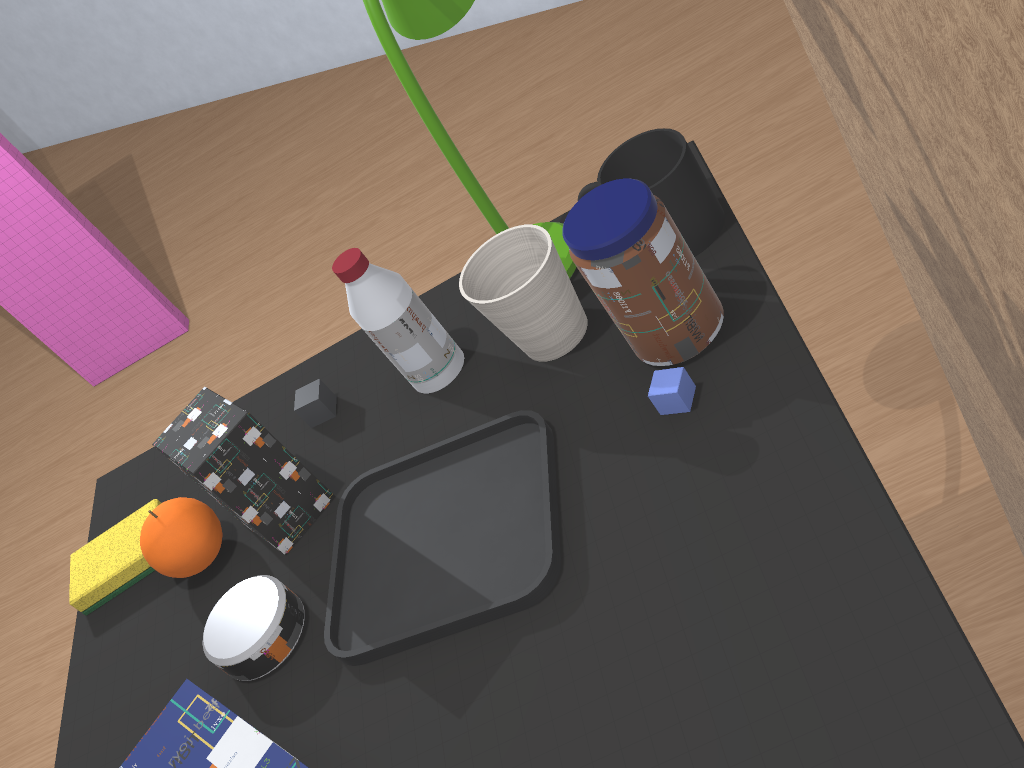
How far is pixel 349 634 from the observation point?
0.982m

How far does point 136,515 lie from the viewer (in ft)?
3.969

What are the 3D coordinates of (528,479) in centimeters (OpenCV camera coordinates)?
(1.3, 7.8, 99.2)

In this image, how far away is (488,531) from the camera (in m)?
0.977

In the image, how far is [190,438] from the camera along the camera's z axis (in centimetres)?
104.8

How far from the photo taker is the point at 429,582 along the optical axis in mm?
974

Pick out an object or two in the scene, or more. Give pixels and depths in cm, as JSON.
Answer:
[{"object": "can", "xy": [253, 628], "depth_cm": 99.6}, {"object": "block", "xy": [672, 391], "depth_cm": 94.0}]

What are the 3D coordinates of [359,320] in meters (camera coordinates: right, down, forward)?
(-0.135, -0.056, 1.077)

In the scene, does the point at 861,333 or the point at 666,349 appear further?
the point at 861,333

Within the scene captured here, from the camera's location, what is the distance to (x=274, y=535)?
1078 millimetres

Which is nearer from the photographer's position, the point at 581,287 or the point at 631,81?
the point at 581,287

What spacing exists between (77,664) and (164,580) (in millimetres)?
110

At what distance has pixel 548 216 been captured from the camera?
2926mm

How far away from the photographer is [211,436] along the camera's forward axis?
1033 mm

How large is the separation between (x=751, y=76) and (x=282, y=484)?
211.9cm

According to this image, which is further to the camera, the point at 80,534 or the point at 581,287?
the point at 80,534

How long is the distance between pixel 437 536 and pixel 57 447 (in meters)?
2.709

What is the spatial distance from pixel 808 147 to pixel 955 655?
2.027 metres
